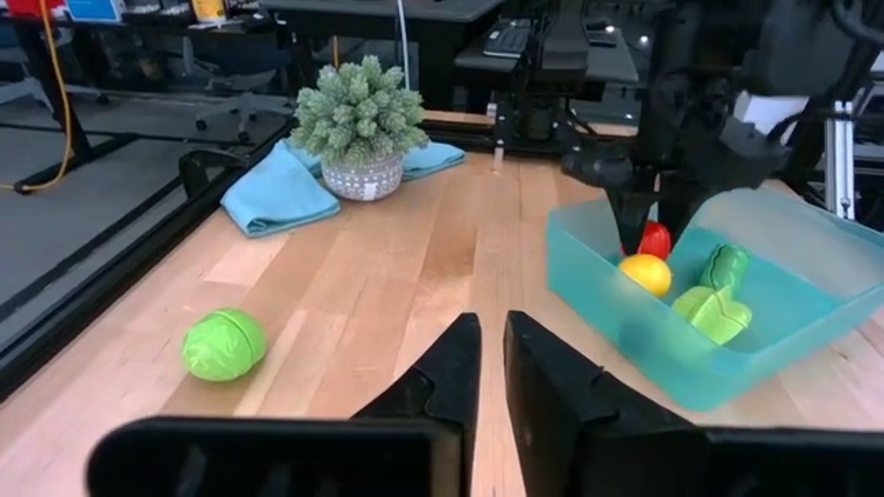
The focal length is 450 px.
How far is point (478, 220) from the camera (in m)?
0.500
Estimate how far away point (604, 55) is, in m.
0.962
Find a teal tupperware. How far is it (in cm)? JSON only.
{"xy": [811, 290], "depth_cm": 42.1}
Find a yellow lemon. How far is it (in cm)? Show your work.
Position in the image: (642, 267)
Edge pixels: (627, 257), (670, 285)
Apparent span = √((670 − 627)² + (285 − 257)²) = 51 px
Real span ≈ 4.0 cm
Depth = focal length × real span ÷ apparent span = 450 × 4.0 ÷ 51 = 35.3 cm
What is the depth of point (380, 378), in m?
0.314
